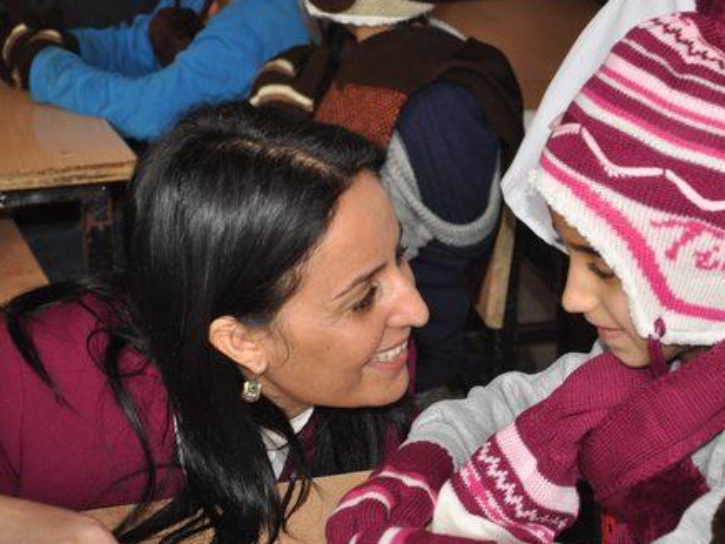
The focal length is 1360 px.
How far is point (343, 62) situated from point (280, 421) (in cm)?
110

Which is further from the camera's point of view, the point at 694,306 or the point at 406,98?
the point at 406,98

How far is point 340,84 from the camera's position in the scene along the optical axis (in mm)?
2659

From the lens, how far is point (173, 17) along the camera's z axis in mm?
3351

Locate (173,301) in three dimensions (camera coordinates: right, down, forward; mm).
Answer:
(-240, 38, 1731)

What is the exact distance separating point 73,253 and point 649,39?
7.47 ft

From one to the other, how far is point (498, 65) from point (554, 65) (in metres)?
0.82

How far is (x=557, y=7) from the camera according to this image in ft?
12.7

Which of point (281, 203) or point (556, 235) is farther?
point (556, 235)

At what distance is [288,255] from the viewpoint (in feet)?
5.58

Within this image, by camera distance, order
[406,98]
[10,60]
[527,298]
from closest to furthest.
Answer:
[406,98]
[10,60]
[527,298]

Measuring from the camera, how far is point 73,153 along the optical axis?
2.75 metres

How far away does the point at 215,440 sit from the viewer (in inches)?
67.6

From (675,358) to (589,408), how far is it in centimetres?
18

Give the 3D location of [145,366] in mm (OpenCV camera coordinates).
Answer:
(-284, 124, 1780)

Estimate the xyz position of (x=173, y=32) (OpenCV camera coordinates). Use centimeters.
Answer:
(-46, -59, 334)

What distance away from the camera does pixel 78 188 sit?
8.86ft

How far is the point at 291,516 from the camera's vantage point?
1.60 meters

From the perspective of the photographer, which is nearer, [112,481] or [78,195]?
[112,481]

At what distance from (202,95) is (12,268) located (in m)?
0.59

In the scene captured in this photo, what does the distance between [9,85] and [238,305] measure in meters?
1.68

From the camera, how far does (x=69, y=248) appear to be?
3.63 m

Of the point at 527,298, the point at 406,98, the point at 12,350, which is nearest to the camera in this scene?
the point at 12,350
